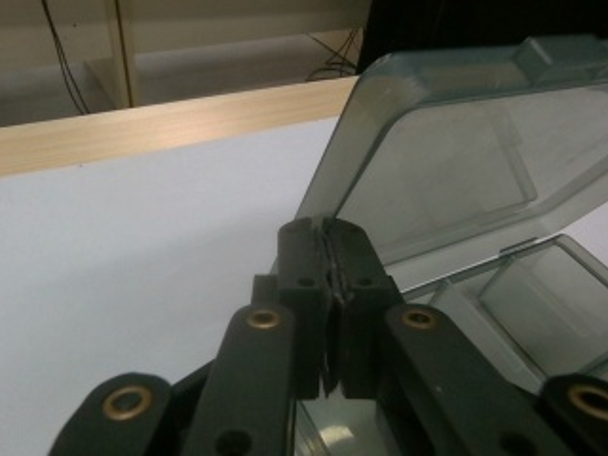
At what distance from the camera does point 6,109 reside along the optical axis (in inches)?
52.45

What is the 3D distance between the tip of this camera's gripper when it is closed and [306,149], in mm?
244

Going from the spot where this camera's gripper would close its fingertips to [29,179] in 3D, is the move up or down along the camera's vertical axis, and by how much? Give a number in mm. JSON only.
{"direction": "up", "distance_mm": 41}

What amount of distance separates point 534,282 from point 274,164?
0.193m

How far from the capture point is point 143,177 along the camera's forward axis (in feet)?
0.947

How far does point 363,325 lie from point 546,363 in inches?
7.86

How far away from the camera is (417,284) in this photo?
20.7cm

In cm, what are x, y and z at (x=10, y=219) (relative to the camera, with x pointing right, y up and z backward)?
(-18.1, 0.5, -24.2)

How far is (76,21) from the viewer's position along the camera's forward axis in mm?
1116

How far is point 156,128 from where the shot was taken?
372 millimetres

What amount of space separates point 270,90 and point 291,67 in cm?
143.8

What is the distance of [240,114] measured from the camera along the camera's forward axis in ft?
1.347

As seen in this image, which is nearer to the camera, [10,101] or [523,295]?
[523,295]

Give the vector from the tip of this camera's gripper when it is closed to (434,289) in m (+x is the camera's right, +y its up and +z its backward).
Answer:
(0.063, -0.024, -0.099)

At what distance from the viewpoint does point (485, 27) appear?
1.135m

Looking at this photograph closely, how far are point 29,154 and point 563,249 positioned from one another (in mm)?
385

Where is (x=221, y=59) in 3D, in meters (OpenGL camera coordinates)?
(-0.352, 0.711, -1.723)

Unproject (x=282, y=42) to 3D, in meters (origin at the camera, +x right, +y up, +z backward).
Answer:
(-0.105, 0.862, -1.913)

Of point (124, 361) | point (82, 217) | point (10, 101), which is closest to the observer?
point (124, 361)

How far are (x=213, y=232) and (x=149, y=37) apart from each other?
4.175 ft

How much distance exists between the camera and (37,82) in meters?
1.454

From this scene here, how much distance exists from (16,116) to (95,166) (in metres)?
1.349

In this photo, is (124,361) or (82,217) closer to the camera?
(124,361)

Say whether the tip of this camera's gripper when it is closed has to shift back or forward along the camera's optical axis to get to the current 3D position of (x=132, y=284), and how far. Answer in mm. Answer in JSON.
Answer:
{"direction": "forward", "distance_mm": 112}

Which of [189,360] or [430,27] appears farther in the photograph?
[430,27]

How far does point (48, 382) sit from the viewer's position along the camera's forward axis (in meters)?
0.182

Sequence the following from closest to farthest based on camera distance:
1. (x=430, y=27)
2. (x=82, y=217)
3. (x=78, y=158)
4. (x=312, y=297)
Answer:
(x=312, y=297) < (x=82, y=217) < (x=78, y=158) < (x=430, y=27)
